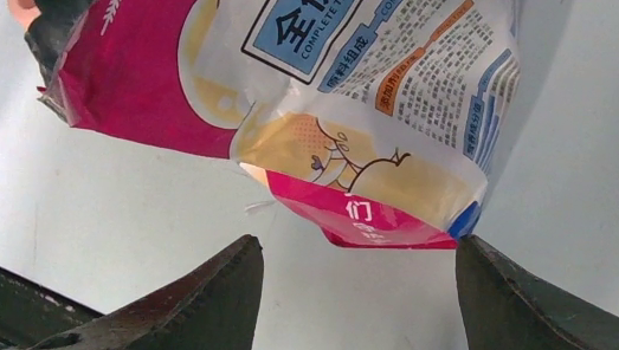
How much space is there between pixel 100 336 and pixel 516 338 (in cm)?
6.9

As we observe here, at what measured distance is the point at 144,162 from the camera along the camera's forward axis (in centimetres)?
51.3

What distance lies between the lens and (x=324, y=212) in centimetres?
32.1

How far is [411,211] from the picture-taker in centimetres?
24.9

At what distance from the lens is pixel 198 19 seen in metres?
0.162

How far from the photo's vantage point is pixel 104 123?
159mm

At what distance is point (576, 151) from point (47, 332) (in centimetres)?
51.8

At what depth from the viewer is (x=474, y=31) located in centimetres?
24.6

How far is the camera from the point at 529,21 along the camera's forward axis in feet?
1.302

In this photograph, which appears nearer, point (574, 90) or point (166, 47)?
point (166, 47)

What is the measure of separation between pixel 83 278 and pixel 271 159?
38.6cm

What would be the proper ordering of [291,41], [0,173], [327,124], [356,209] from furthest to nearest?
[0,173], [356,209], [327,124], [291,41]

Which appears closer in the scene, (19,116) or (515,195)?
(515,195)

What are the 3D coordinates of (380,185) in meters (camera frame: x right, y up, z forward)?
(0.034, -0.005, 0.237)

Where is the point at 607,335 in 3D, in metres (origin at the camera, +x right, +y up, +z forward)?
(0.044, -0.024, 0.070)

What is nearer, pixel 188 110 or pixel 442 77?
pixel 188 110

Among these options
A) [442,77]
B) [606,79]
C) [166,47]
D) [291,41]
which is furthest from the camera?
[606,79]

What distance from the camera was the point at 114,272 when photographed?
51.0 cm

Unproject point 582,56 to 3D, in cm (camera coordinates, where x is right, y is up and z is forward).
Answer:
(21.4, 9.3, 37.9)

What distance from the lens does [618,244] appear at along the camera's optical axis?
0.352 m

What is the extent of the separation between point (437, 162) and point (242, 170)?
0.250 meters

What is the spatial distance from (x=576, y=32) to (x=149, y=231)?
415 millimetres

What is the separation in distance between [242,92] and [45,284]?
449 millimetres
